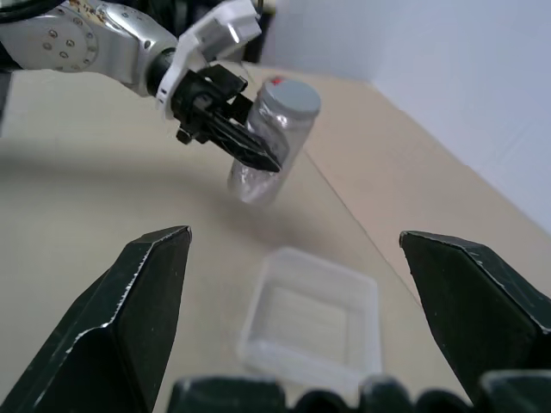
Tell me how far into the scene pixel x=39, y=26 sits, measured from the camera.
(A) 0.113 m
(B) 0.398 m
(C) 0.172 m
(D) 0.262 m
(D)
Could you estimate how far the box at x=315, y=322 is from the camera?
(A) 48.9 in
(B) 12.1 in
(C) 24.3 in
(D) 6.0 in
(B)
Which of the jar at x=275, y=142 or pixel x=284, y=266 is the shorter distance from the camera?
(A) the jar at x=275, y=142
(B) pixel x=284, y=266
(A)
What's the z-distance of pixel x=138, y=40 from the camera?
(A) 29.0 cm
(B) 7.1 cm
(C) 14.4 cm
(A)
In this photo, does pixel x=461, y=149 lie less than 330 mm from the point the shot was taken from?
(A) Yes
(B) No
(B)
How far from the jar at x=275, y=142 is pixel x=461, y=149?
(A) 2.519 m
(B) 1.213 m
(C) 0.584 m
(C)
